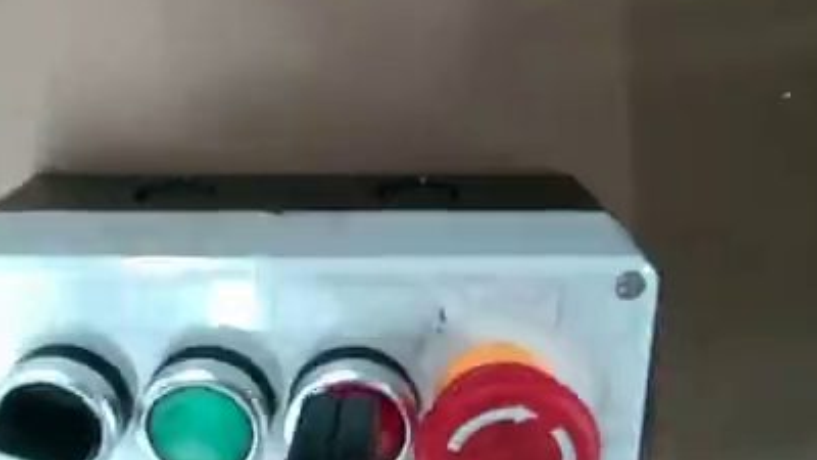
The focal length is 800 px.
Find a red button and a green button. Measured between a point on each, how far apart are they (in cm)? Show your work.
Red button: pixel (507, 434), depth ≈ 16.2 cm
Green button: pixel (199, 426), depth ≈ 17.3 cm
Difference in the image plane ≈ 6.6 cm
Depth difference = 17.3 − 16.2 = 1.1 cm
Distance = √(difference in the image plane² + depth difference²) = √(6.6² + 1.1²) = 6.7 cm
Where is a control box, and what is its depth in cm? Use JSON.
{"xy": [125, 334], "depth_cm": 17.8}
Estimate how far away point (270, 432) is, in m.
0.177
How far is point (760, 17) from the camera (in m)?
0.225
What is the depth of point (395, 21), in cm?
22.5
